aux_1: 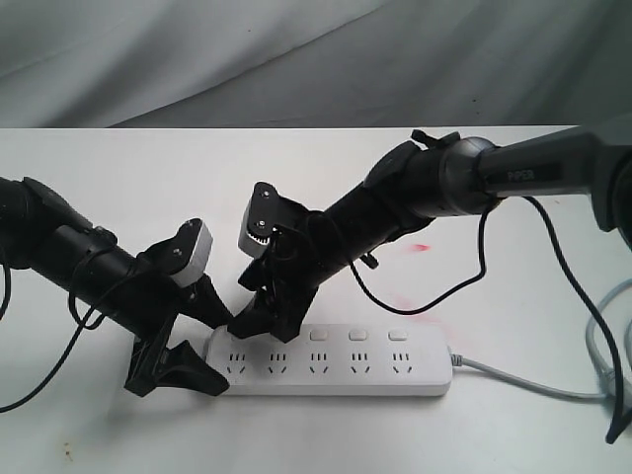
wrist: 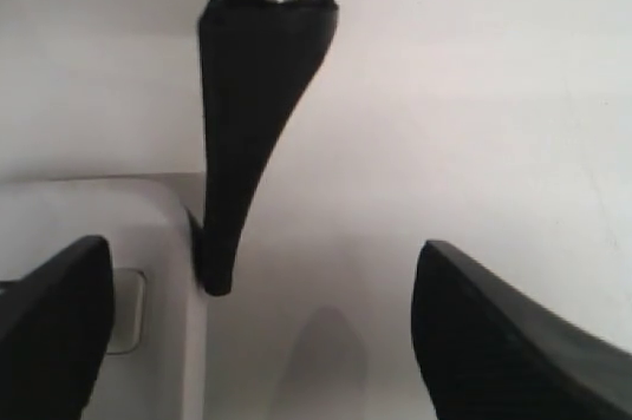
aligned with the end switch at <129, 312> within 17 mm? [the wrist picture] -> no
